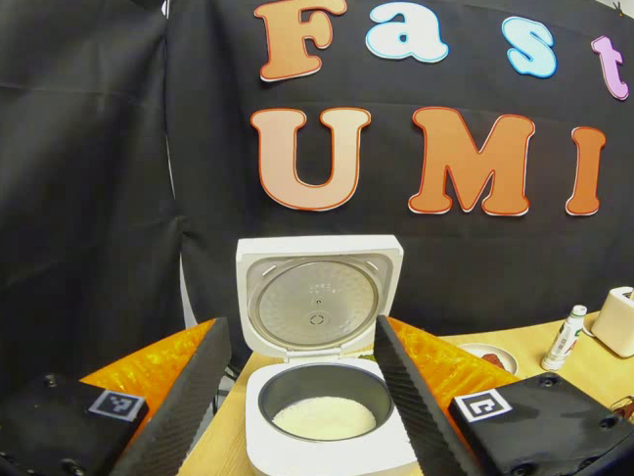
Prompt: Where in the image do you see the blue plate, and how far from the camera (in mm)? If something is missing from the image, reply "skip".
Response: skip

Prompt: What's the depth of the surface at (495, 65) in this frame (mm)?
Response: 638

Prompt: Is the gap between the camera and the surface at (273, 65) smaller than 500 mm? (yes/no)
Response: No

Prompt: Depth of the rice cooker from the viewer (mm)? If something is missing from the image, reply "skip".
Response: 532

